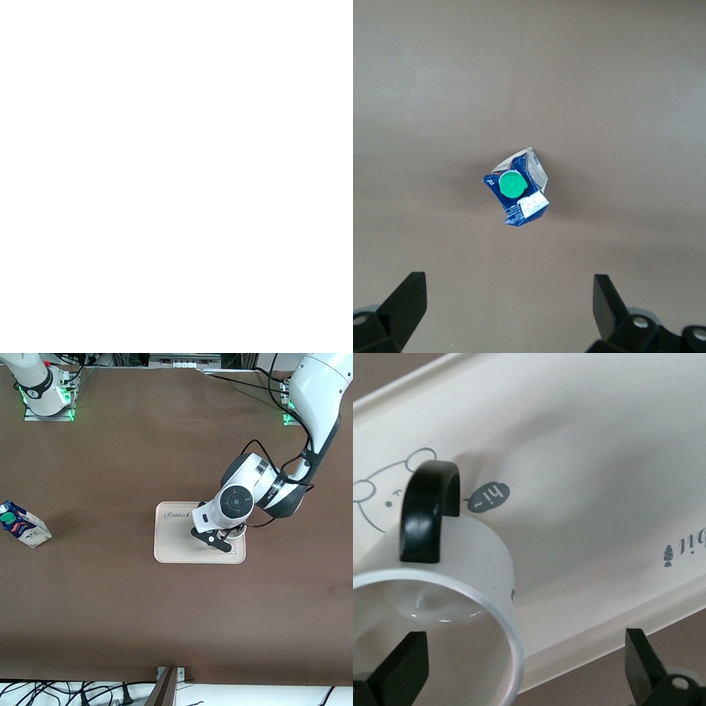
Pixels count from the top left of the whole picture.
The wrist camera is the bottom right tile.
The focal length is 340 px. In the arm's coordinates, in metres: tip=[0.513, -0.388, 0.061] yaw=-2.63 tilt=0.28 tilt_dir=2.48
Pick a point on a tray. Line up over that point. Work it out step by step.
Tray: pixel (633, 446)
Where the gripper would land: (523, 570)
Error right in the image ≈ 0.071 m
Error up in the image ≈ 0.080 m
Image right, in the arm's axes = (cos(yaw), sin(yaw)) = (cos(-2.63), sin(-2.63)) = (-0.872, -0.490)
Image up, in the arm's axes = (-sin(yaw), cos(yaw)) = (0.490, -0.872)
Move = error right × image right + error up × image up = 0.071 × (-0.872, -0.490) + 0.080 × (0.490, -0.872) = (-0.023, -0.105) m
Goal = tip + move = (0.513, -0.388) + (-0.023, -0.105) = (0.490, -0.493) m
Length of the move = √((-0.023)² + (-0.105)²) = 0.107 m
Lined up before moving (within 0.02 m)? 0.107 ≥ 0.02, so no
